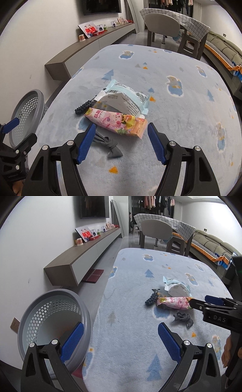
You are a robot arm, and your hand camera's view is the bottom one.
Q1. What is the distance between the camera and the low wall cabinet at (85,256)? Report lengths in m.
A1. 0.706 m

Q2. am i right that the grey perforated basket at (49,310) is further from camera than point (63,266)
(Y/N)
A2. N

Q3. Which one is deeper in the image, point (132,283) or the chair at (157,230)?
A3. The chair at (157,230)

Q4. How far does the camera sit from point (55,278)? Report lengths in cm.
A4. 62.9 cm

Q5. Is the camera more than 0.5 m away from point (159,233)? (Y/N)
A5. Y

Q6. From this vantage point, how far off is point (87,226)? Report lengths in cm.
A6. 98.0 cm

